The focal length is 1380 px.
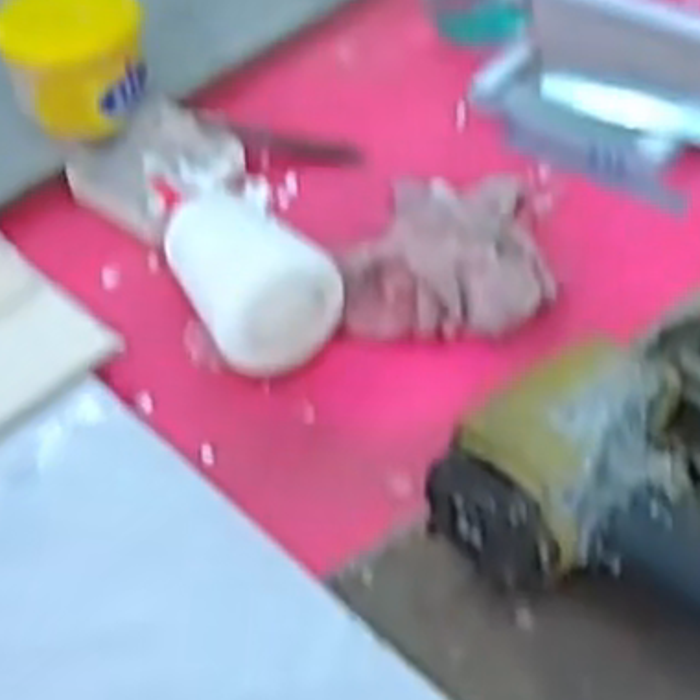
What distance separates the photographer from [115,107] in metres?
0.757

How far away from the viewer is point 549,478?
53.8cm

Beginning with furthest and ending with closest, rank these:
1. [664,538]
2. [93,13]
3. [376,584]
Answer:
[93,13] → [376,584] → [664,538]

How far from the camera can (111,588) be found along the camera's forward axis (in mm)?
564

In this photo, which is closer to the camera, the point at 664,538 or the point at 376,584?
the point at 664,538

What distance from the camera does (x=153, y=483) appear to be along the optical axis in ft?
1.953

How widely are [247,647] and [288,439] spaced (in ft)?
0.445

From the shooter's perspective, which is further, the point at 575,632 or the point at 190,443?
the point at 190,443

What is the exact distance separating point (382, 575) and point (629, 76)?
360mm

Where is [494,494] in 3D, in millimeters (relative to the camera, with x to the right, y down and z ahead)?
(56, 55, 542)

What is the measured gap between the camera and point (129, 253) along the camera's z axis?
74.0 cm

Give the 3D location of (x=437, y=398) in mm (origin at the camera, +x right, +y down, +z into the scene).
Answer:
(42, 23, 662)

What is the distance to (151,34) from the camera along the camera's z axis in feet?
2.723

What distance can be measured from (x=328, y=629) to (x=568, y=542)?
9.8 centimetres

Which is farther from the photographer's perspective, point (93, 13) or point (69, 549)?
point (93, 13)

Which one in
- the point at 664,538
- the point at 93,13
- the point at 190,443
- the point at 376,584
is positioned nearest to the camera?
the point at 664,538

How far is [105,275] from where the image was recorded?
2.392 feet

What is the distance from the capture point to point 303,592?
1.836 feet

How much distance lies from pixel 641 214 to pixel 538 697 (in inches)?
11.06

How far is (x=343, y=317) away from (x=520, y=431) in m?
0.156

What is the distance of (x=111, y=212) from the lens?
29.85 inches

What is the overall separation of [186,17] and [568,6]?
0.772ft

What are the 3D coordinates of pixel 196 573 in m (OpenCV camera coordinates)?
(-0.062, 0.089, 0.563)
